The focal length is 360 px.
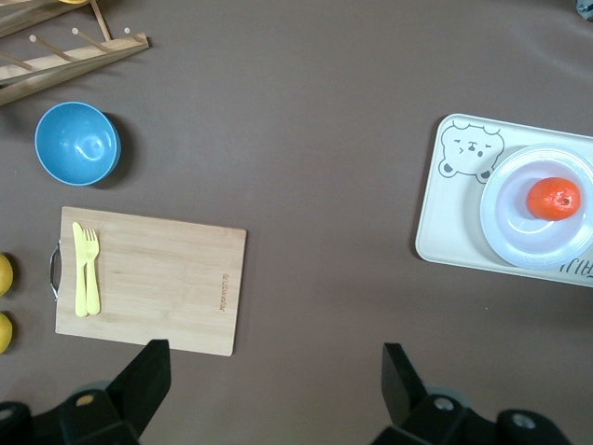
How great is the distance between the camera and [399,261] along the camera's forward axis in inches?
26.23

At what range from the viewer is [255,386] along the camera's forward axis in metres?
0.691

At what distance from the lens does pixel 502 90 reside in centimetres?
63.5

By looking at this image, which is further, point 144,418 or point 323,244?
point 323,244

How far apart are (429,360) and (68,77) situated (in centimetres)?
83.3

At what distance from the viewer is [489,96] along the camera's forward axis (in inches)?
25.05

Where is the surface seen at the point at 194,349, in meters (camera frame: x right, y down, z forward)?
(-0.191, 0.237, 0.673)

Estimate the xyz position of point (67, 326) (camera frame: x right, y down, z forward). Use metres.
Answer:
(-0.428, 0.193, 0.671)

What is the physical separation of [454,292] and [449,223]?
132 mm

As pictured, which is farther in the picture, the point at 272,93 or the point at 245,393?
the point at 245,393

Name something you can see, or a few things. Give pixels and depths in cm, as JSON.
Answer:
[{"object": "plate", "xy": [503, 231], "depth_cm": 65.7}]

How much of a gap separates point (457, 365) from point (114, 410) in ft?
2.355

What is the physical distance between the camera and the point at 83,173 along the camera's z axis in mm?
625

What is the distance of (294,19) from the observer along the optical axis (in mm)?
623

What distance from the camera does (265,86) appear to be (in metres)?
0.635

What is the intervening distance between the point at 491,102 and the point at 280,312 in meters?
0.539

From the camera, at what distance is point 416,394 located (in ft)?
0.374
